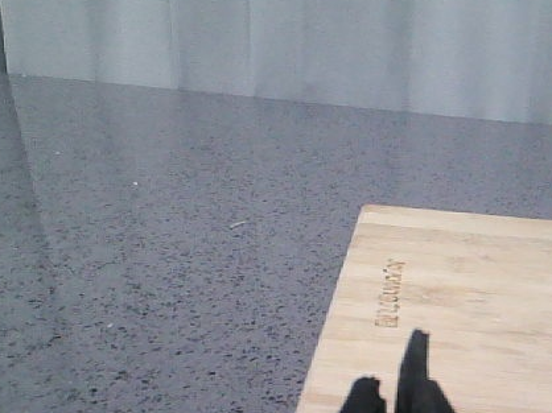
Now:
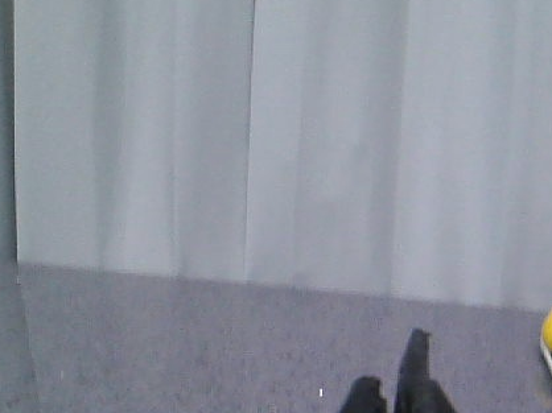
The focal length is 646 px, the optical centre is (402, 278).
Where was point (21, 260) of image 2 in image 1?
[11, 72]
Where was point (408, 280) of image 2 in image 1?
[427, 95]
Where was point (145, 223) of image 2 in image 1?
[140, 30]
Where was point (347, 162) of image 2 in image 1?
out of view
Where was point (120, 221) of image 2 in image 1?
[113, 28]
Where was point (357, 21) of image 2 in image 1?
out of view
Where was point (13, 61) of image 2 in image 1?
out of view
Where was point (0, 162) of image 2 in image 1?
out of view
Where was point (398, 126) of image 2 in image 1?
out of view
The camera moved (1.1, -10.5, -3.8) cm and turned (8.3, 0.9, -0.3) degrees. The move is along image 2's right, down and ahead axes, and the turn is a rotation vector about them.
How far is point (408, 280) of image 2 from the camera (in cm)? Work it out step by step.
Match in image 1: (427, 95)
Lens distortion: small
Corrected for the turn = (427, 95) rotated by (-8.3, -0.9, 0.3) degrees = (417, 193)
Disparity in y = 193 - 280 = -87 px
Pixels from centre = 193 - 278 = -85 px
Depth = (focal length · move down - pixels from centre · move ahead) / disparity = (646 · (-10.5) - (-85) · (-3.8)) / (-87) = (-6783 - 323) / (-87) = -7106 / (-87) = 81.7 cm
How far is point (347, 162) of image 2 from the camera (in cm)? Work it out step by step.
Match in image 1: out of view, so can't triangulate
Depth by eye ≈ 77.3 cm
